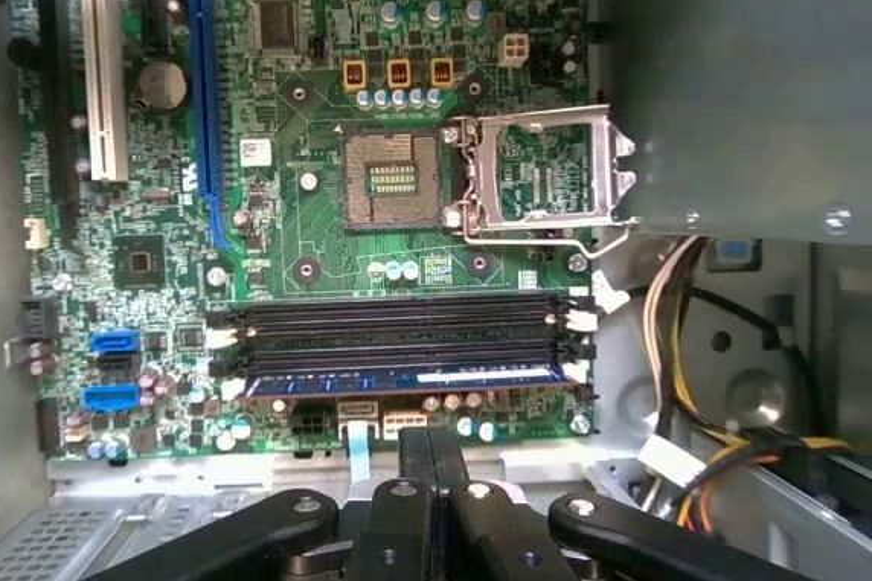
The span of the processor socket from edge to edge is 4.1 cm.
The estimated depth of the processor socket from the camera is 25.9 cm.
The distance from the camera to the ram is 24.5 cm.
